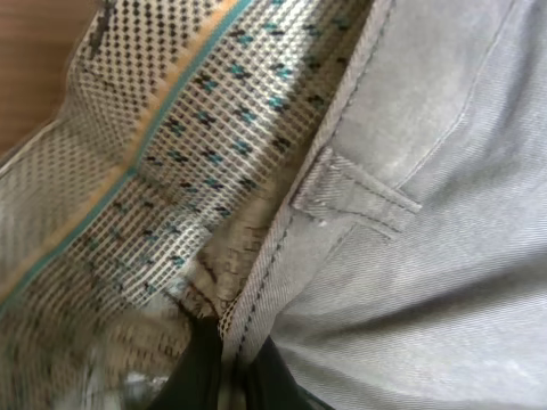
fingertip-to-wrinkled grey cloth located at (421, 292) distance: 7.0 cm
